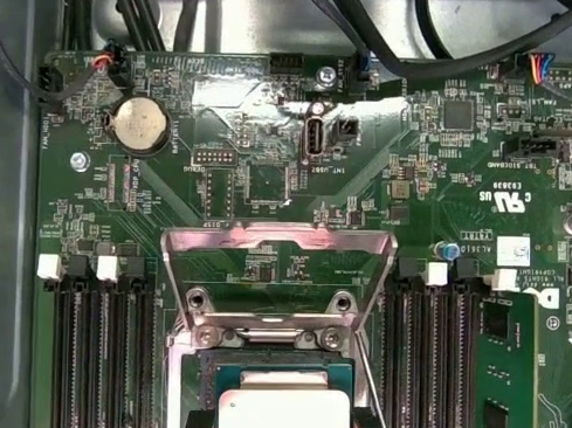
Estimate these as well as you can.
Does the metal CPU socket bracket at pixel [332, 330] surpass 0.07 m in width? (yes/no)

No

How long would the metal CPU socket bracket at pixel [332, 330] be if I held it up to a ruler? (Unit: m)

0.080 m

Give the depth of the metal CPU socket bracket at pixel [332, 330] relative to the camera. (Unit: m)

0.171 m

